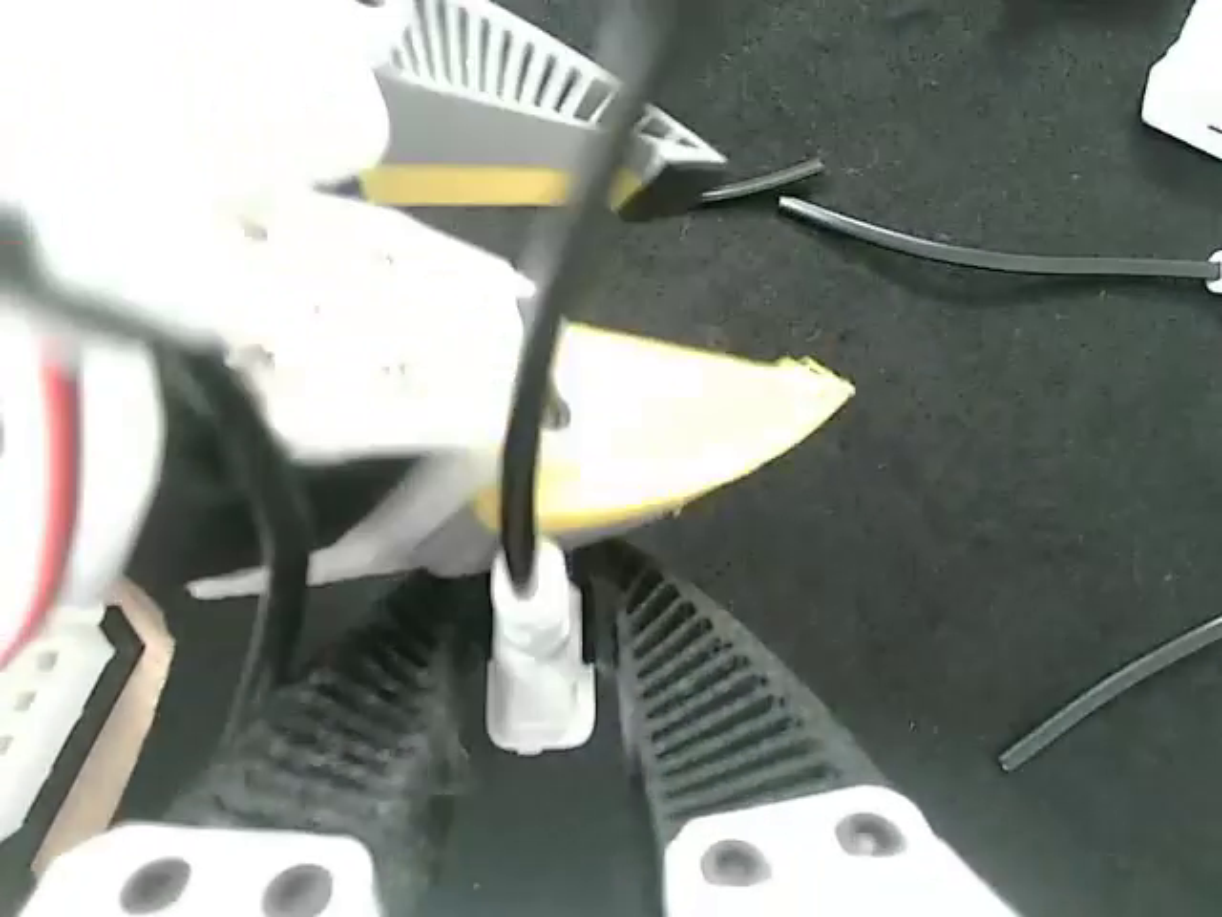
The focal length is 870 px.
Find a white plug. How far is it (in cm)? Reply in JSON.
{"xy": [537, 690], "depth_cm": 11.4}
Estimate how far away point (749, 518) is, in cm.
23.7
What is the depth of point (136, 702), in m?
0.22
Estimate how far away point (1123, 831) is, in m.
0.23
